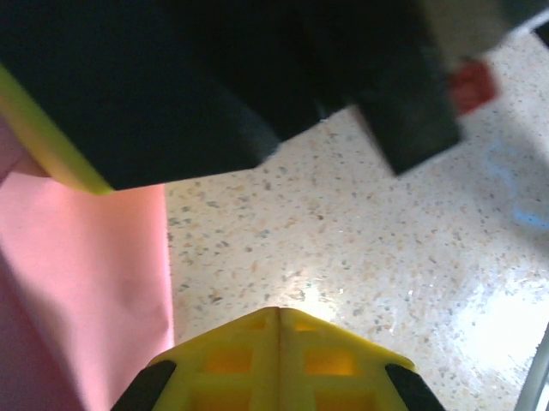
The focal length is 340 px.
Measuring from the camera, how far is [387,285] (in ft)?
0.508

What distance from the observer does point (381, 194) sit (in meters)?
0.160

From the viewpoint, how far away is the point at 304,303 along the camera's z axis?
0.131 meters

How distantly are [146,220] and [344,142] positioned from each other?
9.3 centimetres

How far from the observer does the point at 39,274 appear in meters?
0.090

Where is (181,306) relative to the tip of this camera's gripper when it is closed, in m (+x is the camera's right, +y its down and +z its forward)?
(-0.032, -0.001, 0.015)

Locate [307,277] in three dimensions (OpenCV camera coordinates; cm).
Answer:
(1.3, 2.9, 13.4)

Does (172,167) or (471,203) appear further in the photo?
(471,203)

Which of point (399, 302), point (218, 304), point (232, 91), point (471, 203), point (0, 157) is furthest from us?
point (471, 203)

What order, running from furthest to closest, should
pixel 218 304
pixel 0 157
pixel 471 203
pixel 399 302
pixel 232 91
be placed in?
pixel 471 203
pixel 399 302
pixel 218 304
pixel 0 157
pixel 232 91

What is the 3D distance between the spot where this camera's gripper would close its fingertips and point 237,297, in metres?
0.029

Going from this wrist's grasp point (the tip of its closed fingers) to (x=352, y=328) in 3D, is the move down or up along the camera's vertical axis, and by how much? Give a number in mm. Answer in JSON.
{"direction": "down", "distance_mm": 18}

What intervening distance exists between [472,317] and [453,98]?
0.617ft

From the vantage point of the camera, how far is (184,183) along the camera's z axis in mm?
114

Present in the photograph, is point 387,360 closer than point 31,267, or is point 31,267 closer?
point 387,360

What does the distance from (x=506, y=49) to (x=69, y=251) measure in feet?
0.985

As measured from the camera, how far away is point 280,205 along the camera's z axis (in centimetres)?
13.2

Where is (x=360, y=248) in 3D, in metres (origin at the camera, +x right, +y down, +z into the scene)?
(0.039, 0.020, 0.149)

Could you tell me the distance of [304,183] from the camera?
0.138m

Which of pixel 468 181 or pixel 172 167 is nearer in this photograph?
pixel 172 167

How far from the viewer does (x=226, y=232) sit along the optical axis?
11.9cm

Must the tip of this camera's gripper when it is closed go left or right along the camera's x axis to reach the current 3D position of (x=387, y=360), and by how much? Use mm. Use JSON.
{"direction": "right", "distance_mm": 20}

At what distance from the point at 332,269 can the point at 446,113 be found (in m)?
0.111

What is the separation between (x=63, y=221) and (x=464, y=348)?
19.5 centimetres

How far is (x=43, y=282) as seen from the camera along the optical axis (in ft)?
0.298

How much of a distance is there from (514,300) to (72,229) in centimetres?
24.1

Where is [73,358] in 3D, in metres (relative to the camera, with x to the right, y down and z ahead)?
(-0.056, 0.043, 0.092)
